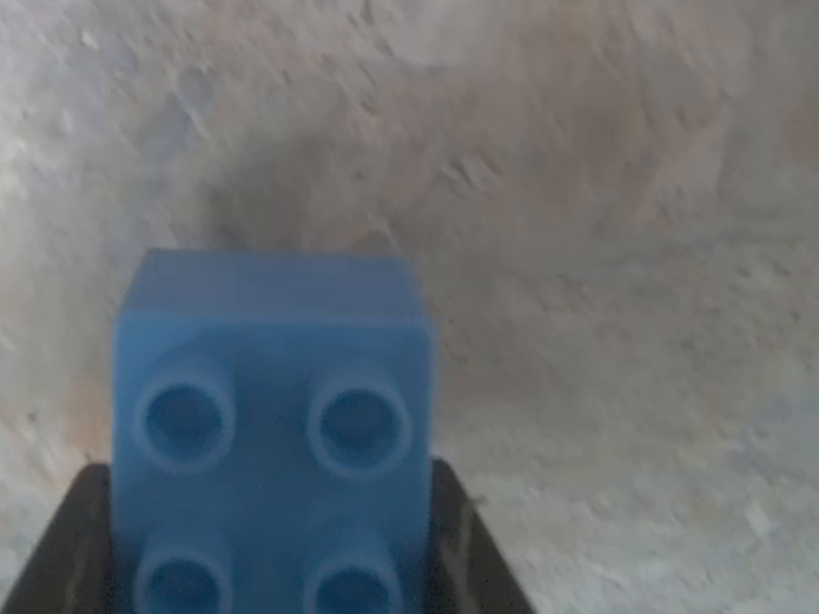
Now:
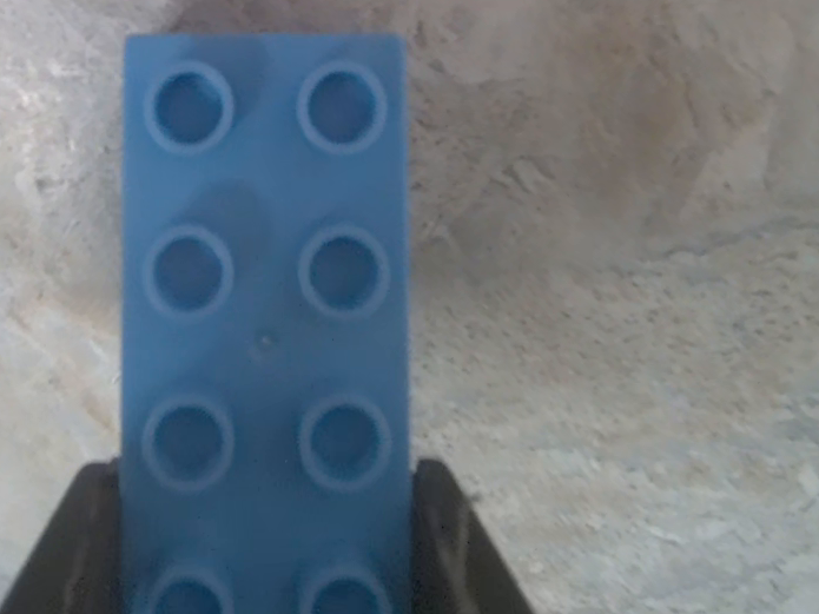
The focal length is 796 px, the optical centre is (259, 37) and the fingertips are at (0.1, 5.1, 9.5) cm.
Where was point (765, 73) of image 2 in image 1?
[721, 74]
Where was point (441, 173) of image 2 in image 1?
[384, 162]
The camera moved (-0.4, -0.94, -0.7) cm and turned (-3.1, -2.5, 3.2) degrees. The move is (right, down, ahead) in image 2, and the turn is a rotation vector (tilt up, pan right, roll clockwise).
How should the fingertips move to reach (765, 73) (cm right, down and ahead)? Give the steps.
In image 1: (721, 74)
Lens distortion: small
Without the rotation = (721, 74) rotated by (3.1, 2.5, -3.2) degrees = (769, 4)
Shift in y = 4 − 73 = -69 px
Pixels from centre = 4 − 37 = -33 px
Depth = (focal length × move down − pixels from centre × move ahead) / shift = (796 × (-0.94) − (-33) × (-0.7)) / (-69) = (-748.24 − 23.1) / (-69) = -771.34 / (-69) = 11.2 cm
Right of the camera = (x − centre x) × depth / focal length = (765 − 259) × 11.2 / 796 = 7.1 cm
Down from the camera = (y − centre y) × depth / focal length = (73 − 37) × 11.2 / 796 = 0.5 cm
From the fingertips = (right, down, depth) − fingertips = (7.1, 0.5, 11.2) − (0.1, 5.1, 9.5) = (7.0, -4.6, 1.7) cm
Would closing now pinch that exact spot? no
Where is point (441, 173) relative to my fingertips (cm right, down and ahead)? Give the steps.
In image 1: (384, 162)
Lens distortion: small
Without the rotation = (384, 162) rotated by (3.1, 2.5, -3.2) degrees = (424, 111)
Shift in y = 111 − 173 = -62 px
Pixels from centre = 111 − 37 = 74 px
Depth = (focal length × move down − pixels from centre × move ahead) / shift = (796 × (-0.94) − 74 × (-0.7)) / (-62) = (-748.24 − (-51.8)) / (-62) = -696.44 / (-62) = 11.2 cm
Right of the camera = (x − centre x) × depth / focal length = (441 − 259) × 11.2 / 796 = 2.6 cm
Down from the camera = (y − centre y) × depth / focal length = (173 − 37) × 11.2 / 796 = 1.9 cm
From the fingertips = (right, down, depth) − fingertips = (2.6, 1.9, 11.2) − (0.1, 5.1, 9.5) = (2.5, -3.2, 1.7) cm
Would closing now pinch that exact spot? no
